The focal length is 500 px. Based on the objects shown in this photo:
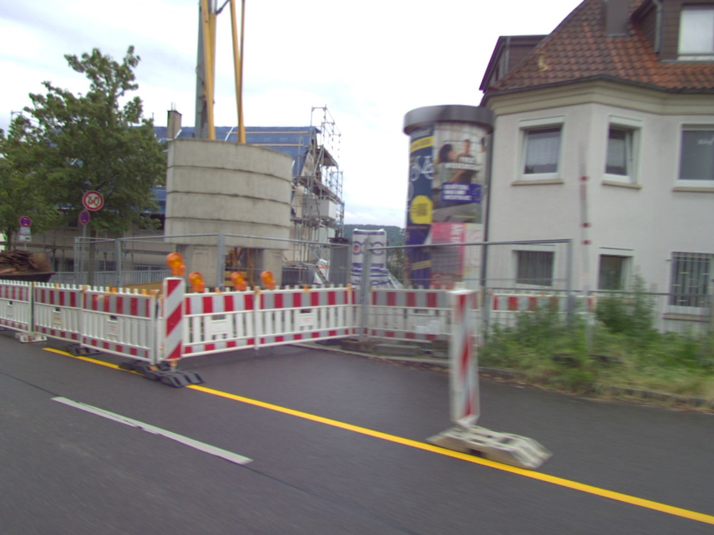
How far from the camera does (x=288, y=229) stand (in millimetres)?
13134

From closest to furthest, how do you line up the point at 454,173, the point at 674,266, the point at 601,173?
1. the point at 601,173
2. the point at 674,266
3. the point at 454,173

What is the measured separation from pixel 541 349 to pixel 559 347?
0.52 m

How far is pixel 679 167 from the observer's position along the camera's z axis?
12.9 metres

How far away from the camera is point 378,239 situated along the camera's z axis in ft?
56.0

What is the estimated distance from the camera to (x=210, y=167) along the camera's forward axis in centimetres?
1130

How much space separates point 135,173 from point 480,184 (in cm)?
1103

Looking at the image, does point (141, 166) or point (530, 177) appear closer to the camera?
point (530, 177)

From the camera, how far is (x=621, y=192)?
1245 cm

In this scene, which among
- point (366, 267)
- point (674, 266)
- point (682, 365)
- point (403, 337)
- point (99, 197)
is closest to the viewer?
point (682, 365)

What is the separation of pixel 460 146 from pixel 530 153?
5005 millimetres

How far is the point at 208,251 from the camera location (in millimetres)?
11313

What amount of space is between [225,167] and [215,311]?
4.95 meters

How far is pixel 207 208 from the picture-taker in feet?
37.1

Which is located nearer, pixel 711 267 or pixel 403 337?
pixel 403 337

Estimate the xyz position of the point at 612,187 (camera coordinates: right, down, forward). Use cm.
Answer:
(581, -181, 1231)

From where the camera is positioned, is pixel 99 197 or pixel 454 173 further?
pixel 454 173

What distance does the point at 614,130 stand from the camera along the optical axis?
12981mm

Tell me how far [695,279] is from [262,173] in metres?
10.5

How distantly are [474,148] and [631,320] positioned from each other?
11.5 ft

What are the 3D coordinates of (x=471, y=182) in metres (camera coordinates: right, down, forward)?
(1.92, -1.41, 8.84)

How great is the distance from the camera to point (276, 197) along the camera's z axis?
12.4 m

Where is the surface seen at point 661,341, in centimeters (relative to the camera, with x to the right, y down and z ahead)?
(416, 98, 749)
